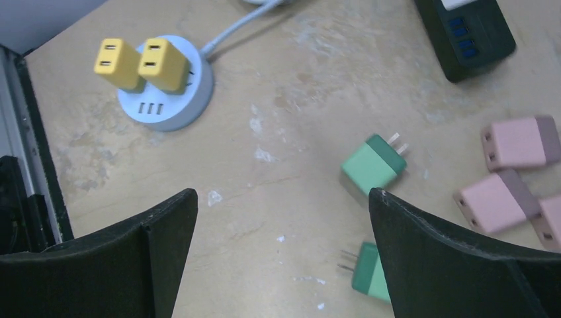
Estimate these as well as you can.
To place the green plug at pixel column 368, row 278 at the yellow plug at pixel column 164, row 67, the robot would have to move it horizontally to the left in the image.
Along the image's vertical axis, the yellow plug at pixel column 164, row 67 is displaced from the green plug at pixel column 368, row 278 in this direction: up.
